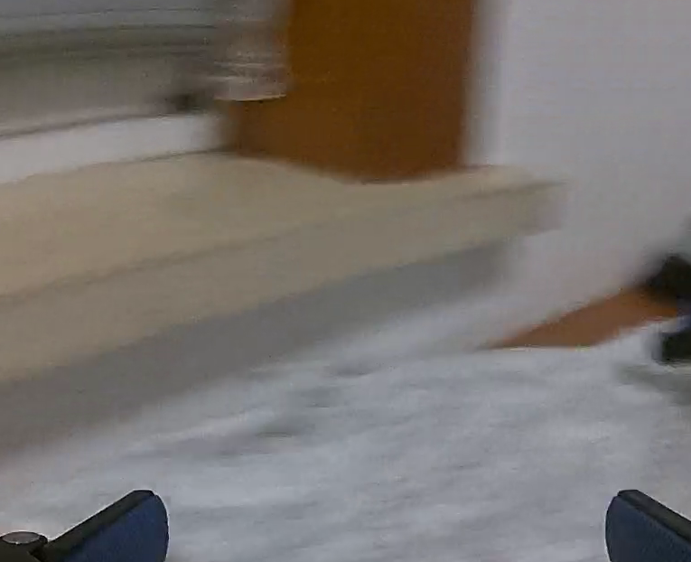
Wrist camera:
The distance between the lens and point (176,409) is 0.267m.
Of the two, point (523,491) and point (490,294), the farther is point (490,294).
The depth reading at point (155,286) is 0.201m.
